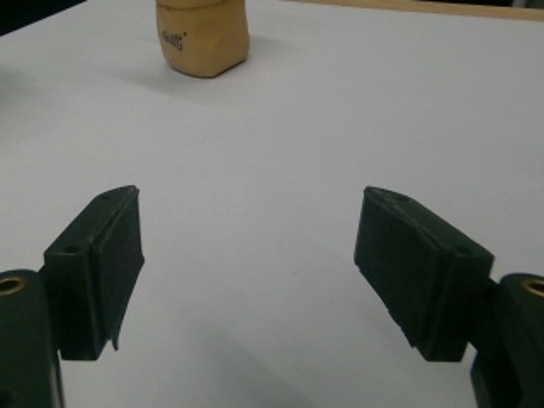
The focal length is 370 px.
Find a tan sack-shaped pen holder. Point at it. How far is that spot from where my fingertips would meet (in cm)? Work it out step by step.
Where the fingertips would meet: at (249, 225), depth ~ 11.2 cm
Tan sack-shaped pen holder: at (201, 26), depth ~ 29.0 cm
Forward = object depth - fingertip depth = 29.0 - 11.2 = 17.8 cm
Right of the fingertips ~ -2.4 cm
Down from the fingertips ~ -14.6 cm
Total distance = sqrt(forward**2 + right**2 + down**2) = sqrt(17.8**2 + (-2.4)**2 + (-14.6)**2) = 23.1 cm
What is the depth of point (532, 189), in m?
0.18
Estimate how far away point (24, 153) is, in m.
0.28
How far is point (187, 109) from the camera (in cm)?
28.6
